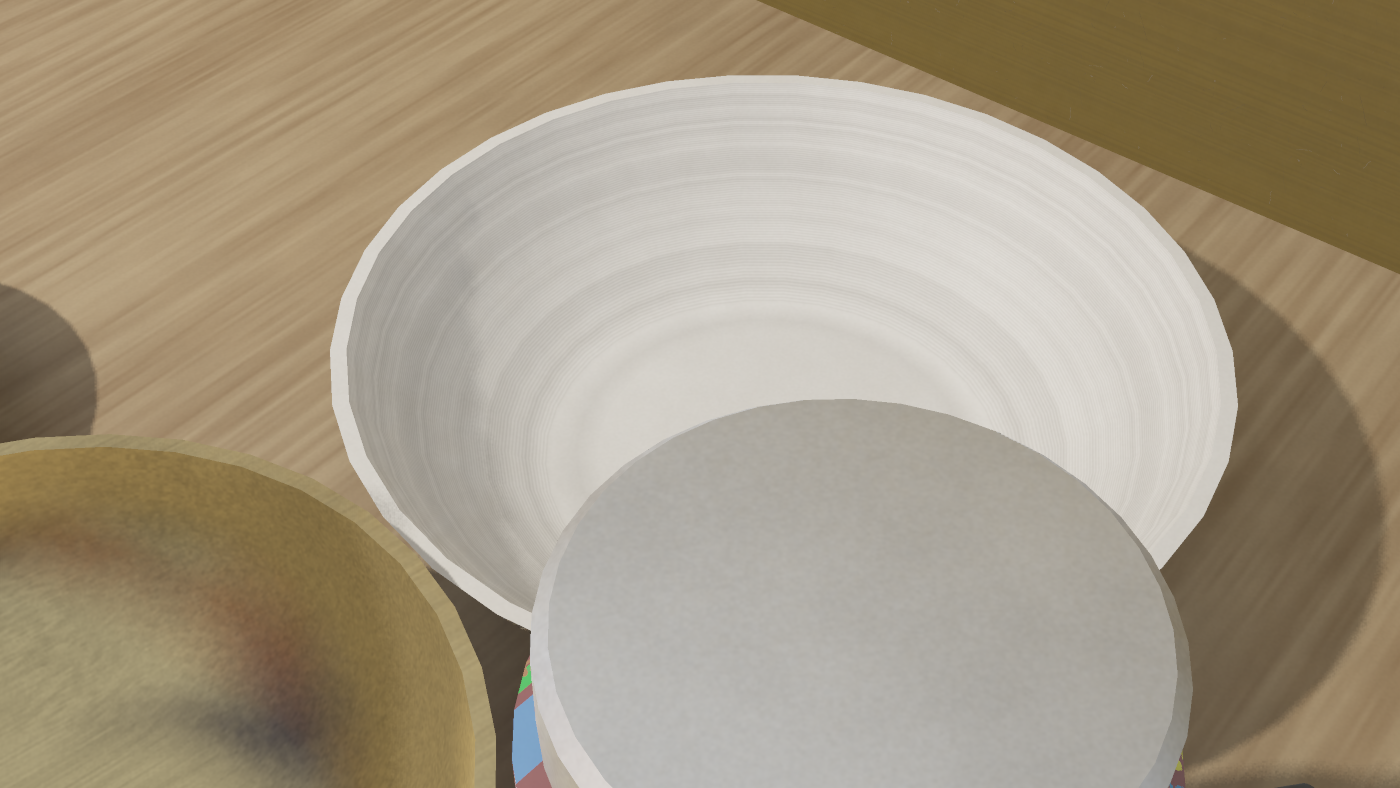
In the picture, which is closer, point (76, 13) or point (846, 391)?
point (846, 391)

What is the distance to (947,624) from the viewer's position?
177mm

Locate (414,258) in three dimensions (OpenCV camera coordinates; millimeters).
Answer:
(-58, -27, 335)

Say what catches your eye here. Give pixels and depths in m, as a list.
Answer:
- bowl (761, 294): 0.370 m

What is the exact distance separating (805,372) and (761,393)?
12mm

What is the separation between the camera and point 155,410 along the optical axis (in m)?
0.35

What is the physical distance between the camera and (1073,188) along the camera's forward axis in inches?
13.77

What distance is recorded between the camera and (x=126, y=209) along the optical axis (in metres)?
0.40

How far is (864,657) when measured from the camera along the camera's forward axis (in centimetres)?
17.4

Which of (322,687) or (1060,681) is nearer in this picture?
(1060,681)

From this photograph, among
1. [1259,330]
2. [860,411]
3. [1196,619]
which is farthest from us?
[1259,330]

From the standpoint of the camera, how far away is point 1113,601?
18.0 centimetres

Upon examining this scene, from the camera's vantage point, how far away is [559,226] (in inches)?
14.23

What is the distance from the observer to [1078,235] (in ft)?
1.14

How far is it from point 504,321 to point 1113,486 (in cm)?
12.9

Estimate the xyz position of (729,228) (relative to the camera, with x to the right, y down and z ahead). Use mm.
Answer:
(7, -37, 373)

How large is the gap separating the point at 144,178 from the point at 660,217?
133 mm

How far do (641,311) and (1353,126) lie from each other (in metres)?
0.20
